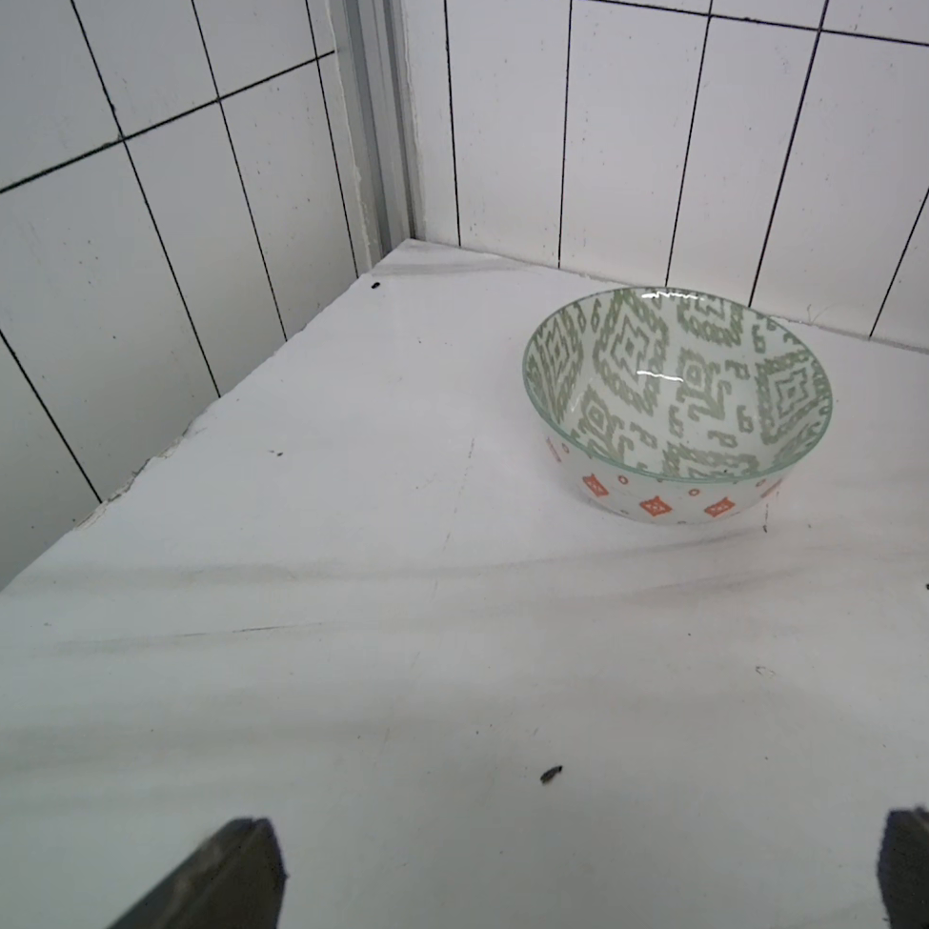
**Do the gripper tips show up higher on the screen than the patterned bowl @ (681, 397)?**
no

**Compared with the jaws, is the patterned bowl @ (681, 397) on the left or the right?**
right

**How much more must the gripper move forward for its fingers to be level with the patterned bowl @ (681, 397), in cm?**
roughly 21.1 centimetres

